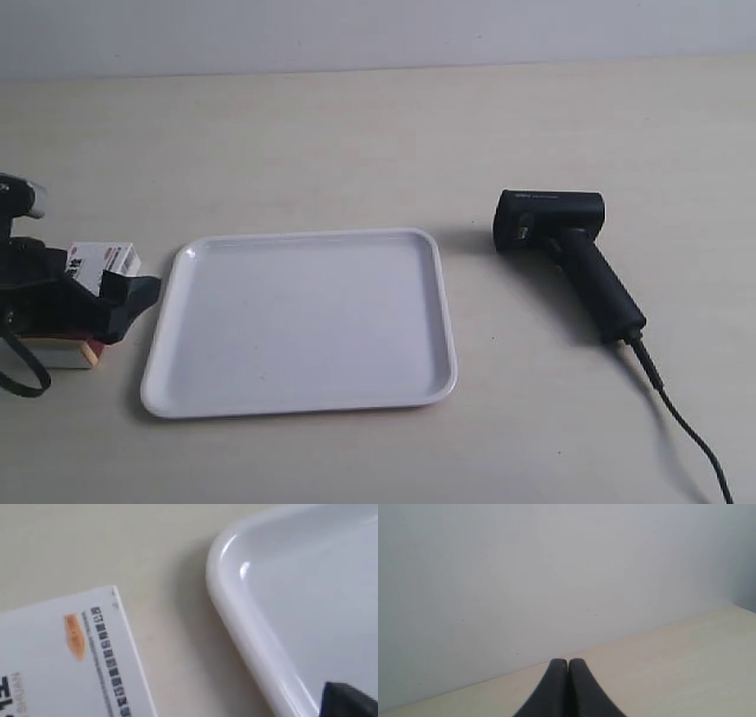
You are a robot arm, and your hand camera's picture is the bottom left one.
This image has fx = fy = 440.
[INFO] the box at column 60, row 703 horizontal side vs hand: Left
